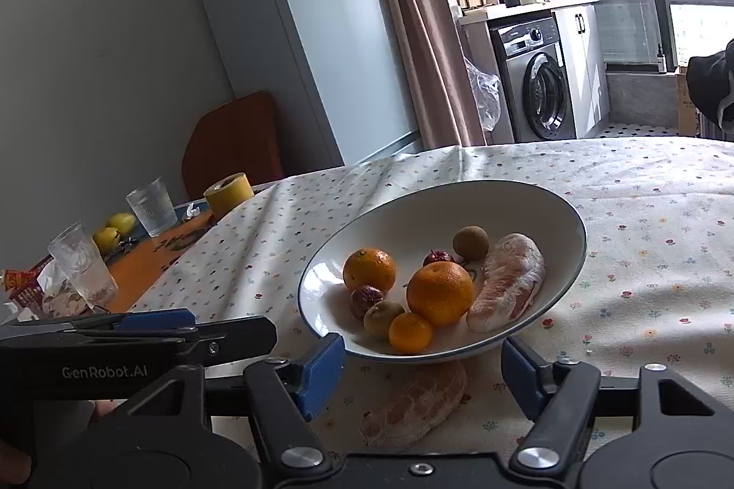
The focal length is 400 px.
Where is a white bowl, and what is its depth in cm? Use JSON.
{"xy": [437, 212], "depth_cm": 36.0}
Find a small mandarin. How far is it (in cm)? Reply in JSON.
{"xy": [410, 332], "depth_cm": 23.5}
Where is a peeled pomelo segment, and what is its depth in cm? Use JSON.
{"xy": [510, 280], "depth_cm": 25.2}
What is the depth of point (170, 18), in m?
1.069
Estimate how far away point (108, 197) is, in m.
1.056
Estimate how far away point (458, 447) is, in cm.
18.9
